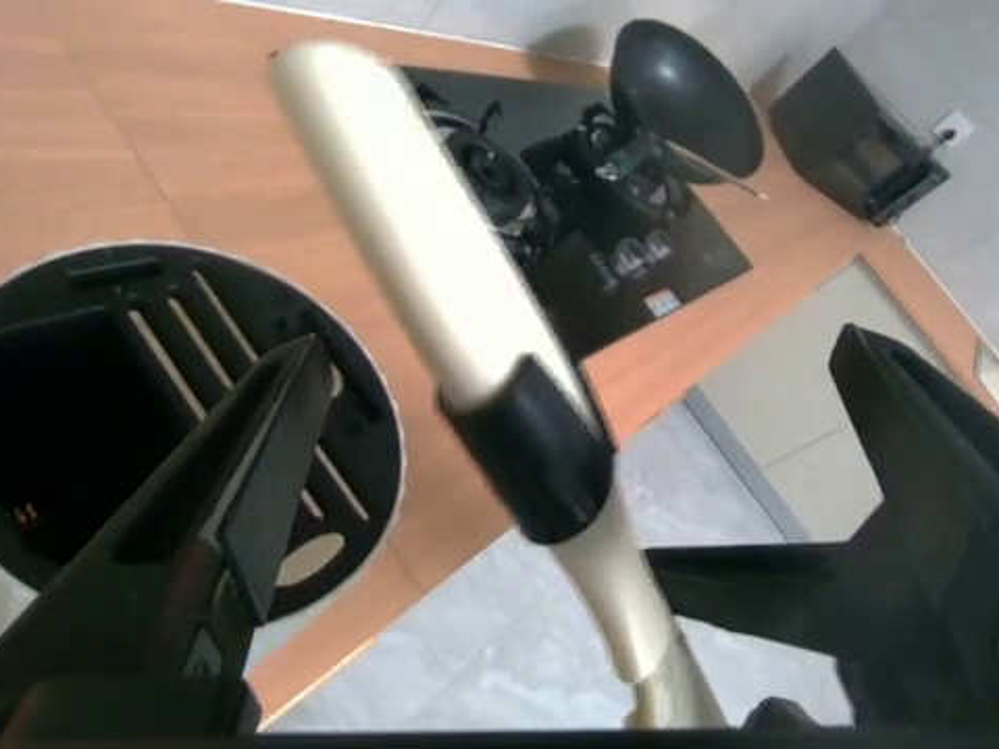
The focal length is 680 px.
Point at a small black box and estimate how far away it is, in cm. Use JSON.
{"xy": [866, 127], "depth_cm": 154.3}
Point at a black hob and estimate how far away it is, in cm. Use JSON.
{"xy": [642, 263], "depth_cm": 91.3}
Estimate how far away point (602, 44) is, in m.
1.100
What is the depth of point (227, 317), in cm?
23.4
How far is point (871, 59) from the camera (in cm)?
171.1
